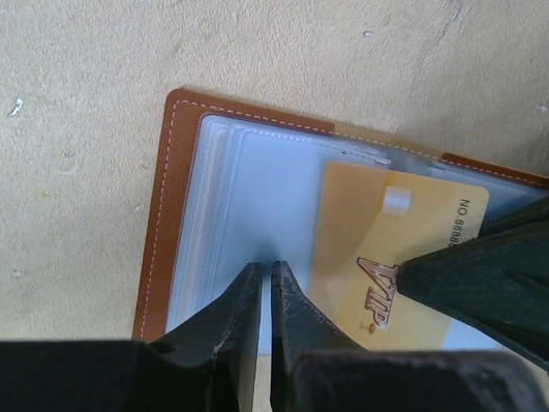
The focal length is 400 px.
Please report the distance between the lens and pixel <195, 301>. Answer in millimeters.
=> Approximately 158 mm.
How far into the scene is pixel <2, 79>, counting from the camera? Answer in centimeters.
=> Roughly 12.6 cm.
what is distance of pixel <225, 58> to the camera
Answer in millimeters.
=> 133 mm from the camera.
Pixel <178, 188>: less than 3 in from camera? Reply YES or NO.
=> NO
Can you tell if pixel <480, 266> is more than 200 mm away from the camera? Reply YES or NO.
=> NO
